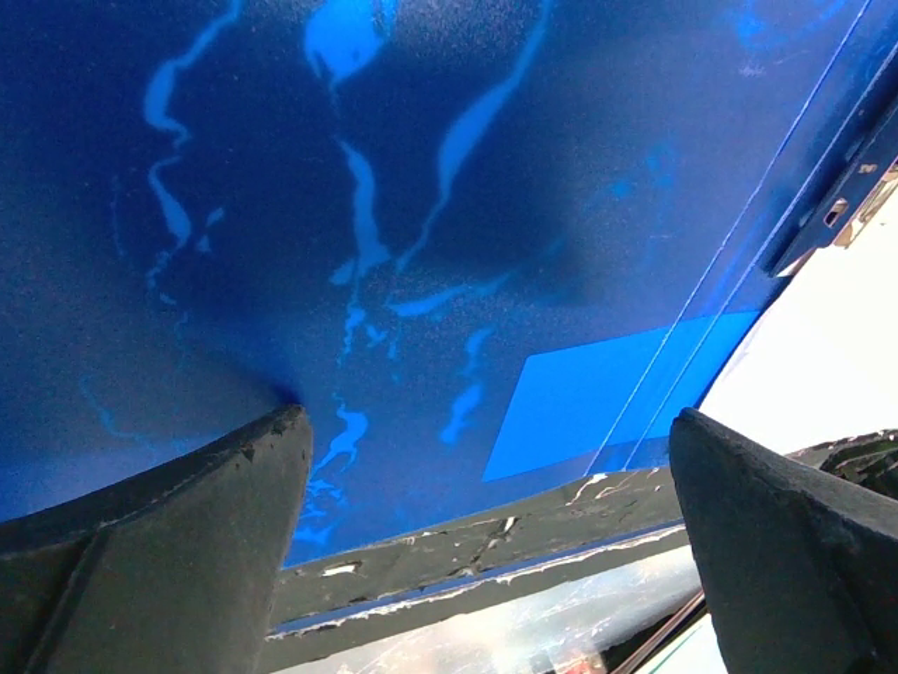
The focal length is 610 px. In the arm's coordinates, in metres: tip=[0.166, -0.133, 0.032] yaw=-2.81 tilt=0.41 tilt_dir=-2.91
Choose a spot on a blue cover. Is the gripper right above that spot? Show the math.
Blue cover: pixel (406, 214)
Where the gripper would land: (460, 361)
Error right in the image ≈ -0.008 m
Error up in the image ≈ 0.053 m
Image right, in the arm's axes = (cos(yaw), sin(yaw)) = (cos(-2.81), sin(-2.81)) = (-0.946, -0.326)
Image up, in the arm's axes = (-sin(yaw), cos(yaw)) = (0.326, -0.946)
Move = error right · image right + error up · image up = -0.008 · (-0.946, -0.326) + 0.053 · (0.326, -0.946) = (0.025, -0.048) m
Target = tip + move = (0.166, -0.133) + (0.025, -0.048) = (0.191, -0.181) m
Distance to move = √(0.025² + (-0.048)²) = 0.054 m
Lined up (within 0.02 m)? 0.054 ≥ 0.02, so no
